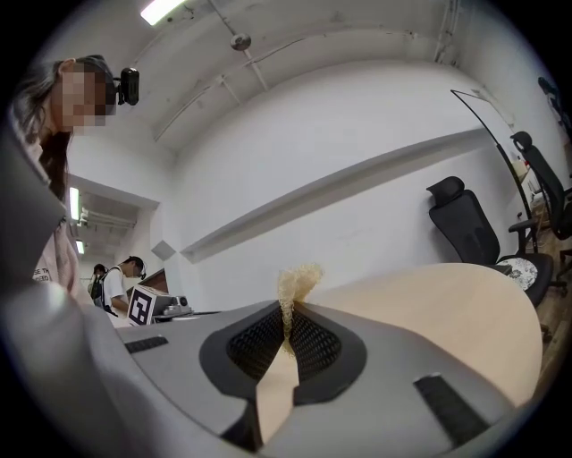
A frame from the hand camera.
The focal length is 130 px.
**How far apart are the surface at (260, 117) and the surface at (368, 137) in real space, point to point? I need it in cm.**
106.2 centimetres

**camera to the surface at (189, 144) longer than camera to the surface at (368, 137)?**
yep

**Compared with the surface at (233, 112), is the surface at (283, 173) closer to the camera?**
yep

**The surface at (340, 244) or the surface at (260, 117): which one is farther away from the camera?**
the surface at (260, 117)

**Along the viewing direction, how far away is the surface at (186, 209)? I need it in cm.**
128.7 centimetres

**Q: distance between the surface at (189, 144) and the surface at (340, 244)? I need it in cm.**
232.9 centimetres

